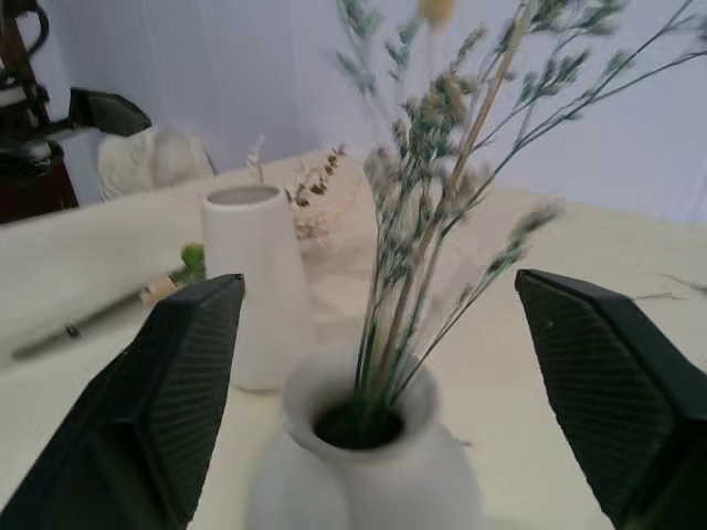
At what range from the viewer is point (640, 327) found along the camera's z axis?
2.69 inches

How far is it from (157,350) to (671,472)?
0.247 feet

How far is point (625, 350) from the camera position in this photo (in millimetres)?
66

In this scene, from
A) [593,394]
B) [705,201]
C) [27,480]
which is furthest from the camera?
[705,201]

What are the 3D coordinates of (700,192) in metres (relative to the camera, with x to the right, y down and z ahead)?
(0.441, -0.089, 0.538)

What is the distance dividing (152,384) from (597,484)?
0.073m

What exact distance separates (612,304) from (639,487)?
0.028m

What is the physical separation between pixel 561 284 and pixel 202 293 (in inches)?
2.71

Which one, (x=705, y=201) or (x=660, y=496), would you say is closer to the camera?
(x=660, y=496)

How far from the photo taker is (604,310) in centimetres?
7.1

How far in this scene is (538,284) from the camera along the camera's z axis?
0.094m

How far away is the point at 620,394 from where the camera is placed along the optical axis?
0.067m

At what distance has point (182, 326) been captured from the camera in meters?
0.070

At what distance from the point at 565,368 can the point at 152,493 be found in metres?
0.074

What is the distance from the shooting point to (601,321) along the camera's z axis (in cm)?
7.1

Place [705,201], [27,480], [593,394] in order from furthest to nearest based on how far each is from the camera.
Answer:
[705,201] → [593,394] → [27,480]

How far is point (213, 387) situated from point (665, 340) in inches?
2.94

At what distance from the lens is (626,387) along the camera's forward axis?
66 mm

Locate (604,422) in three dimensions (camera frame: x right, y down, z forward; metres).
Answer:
(0.042, 0.026, 0.071)

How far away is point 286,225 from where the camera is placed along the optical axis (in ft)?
0.915

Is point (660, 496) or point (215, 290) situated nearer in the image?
point (660, 496)

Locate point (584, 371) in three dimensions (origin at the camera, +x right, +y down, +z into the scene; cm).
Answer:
(4.2, 1.9, 7.6)

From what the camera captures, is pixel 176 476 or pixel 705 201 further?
pixel 705 201
